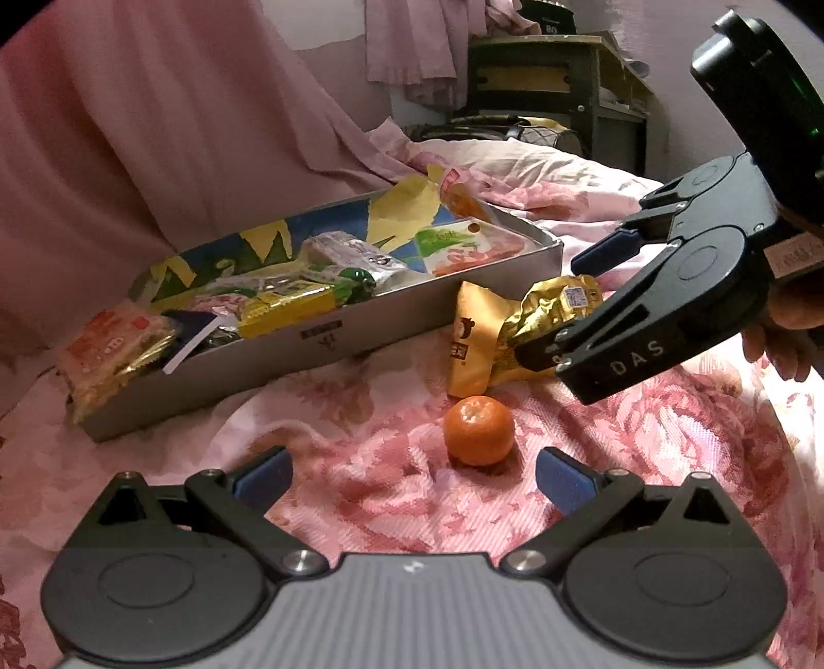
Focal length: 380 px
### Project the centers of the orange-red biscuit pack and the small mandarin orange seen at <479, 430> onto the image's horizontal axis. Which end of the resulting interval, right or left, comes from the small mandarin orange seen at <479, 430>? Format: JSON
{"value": "right"}

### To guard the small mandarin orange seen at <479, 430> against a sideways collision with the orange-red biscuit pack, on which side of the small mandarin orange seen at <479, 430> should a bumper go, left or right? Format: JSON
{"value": "left"}

